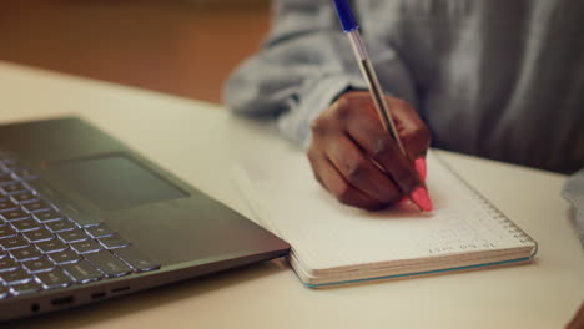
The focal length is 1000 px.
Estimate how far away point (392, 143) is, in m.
0.599
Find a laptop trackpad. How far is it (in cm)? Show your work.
Pixel: (114, 181)
Opposite edges: (48, 168), (187, 195)
Size in the image = sqrt((187 - 48)^2 + (195 - 168)^2) = 142 px
Physical size: about 9.0 cm
Distance from the camera = focal length * physical size / size in the image = 1000 * 9.0 / 142 = 63.4 cm
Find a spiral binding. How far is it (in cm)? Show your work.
Pixel: (496, 212)
Opposite edges: (436, 156), (537, 252)
Size in the image = sqrt((537 - 436)^2 + (252 - 156)^2) = 139 px
Physical size: about 8.2 cm
Distance from the camera = focal length * physical size / size in the image = 1000 * 8.2 / 139 = 59.0 cm
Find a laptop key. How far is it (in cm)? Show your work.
Pixel: (136, 258)
Opposite edges: (114, 249), (156, 268)
Size in the image = sqrt((156 - 114)^2 + (268 - 249)^2) = 46 px
Physical size: about 2.4 cm
Distance from the camera = focal length * physical size / size in the image = 1000 * 2.4 / 46 = 52.2 cm
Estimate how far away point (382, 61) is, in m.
0.830
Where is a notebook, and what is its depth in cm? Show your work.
Pixel: (376, 233)
Opposite edges: (248, 203), (535, 251)
Size in the image = sqrt((535 - 248)^2 + (251 - 203)^2) = 291 px
Physical size: about 16.9 cm
Distance from the camera = focal length * physical size / size in the image = 1000 * 16.9 / 291 = 58.1 cm
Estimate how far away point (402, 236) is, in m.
0.572
